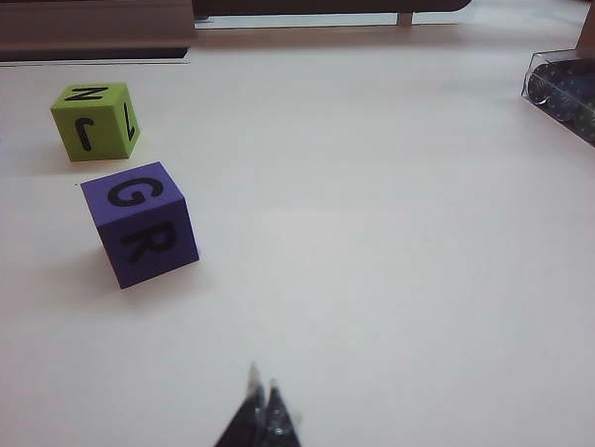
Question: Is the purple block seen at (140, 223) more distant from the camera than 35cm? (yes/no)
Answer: No.

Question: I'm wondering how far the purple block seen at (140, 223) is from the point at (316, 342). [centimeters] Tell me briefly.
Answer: The straight-line distance between the point at (316, 342) and the purple block seen at (140, 223) is 11.9cm.

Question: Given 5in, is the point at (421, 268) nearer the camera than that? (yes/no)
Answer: No.

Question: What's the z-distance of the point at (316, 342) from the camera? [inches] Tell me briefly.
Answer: Relative to the camera, the point at (316, 342) sits at a depth of 9.4in.

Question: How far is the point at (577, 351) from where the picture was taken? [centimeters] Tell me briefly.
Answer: The point at (577, 351) is at a depth of 23.0cm.

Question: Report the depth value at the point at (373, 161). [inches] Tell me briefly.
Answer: The range from the camera to the point at (373, 161) is 15.0in.

